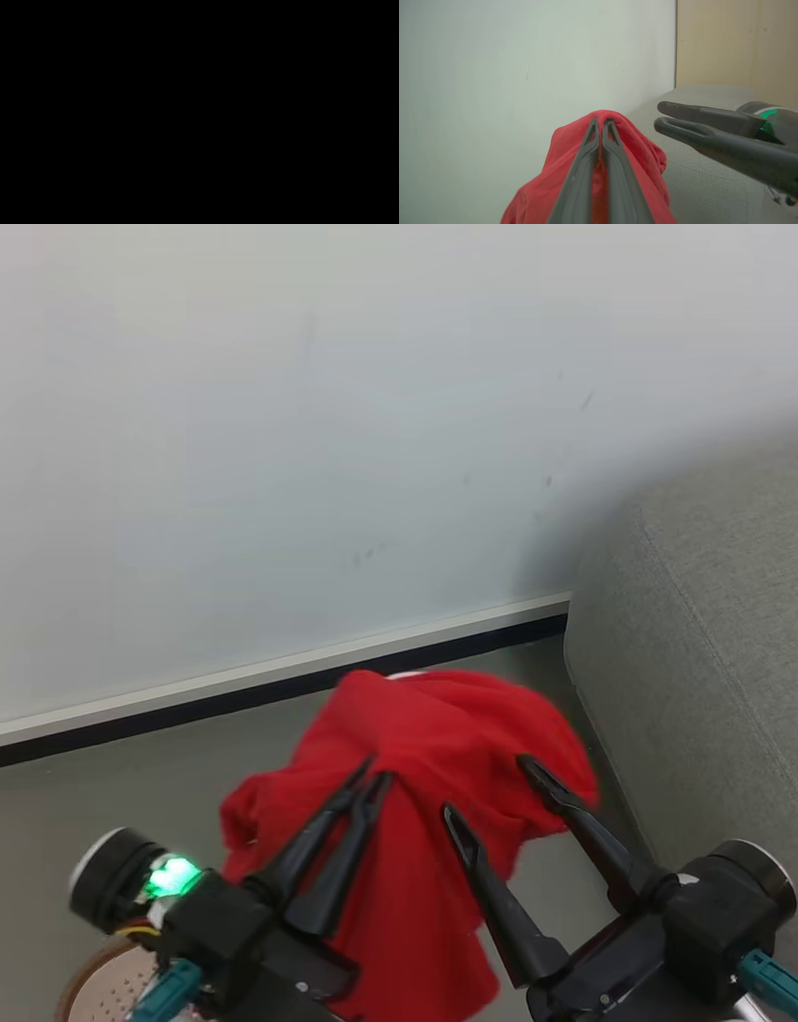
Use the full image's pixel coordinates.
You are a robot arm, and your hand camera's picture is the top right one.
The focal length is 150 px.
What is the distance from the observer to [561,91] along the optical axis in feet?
1.95

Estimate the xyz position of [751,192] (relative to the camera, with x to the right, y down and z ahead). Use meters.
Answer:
(0.365, 0.174, 0.340)

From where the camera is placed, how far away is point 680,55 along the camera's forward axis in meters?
1.22

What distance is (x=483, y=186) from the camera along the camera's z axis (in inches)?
17.34

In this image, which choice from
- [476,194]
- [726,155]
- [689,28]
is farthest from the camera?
[689,28]

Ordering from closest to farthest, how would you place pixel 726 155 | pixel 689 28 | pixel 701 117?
pixel 726 155 → pixel 701 117 → pixel 689 28

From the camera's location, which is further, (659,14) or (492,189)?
(659,14)

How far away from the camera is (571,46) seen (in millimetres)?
597

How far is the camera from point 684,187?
0.40 meters

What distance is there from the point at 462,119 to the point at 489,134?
7.9 centimetres

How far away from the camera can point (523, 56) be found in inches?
18.82

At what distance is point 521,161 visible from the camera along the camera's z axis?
1.688 feet

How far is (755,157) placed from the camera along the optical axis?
0.09 metres

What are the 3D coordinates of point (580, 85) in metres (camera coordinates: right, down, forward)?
(-0.079, -0.150, 0.660)

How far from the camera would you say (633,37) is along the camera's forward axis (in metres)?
0.88

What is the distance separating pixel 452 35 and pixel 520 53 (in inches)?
6.57

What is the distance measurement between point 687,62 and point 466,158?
1.46 metres

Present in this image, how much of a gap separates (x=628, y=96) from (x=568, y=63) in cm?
45.3

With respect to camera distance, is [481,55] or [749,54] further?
[749,54]

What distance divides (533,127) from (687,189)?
51.3cm

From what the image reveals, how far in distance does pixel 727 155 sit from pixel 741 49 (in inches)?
52.75

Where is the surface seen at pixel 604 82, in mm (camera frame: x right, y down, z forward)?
(26, -188, 765)

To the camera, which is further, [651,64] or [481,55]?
[651,64]
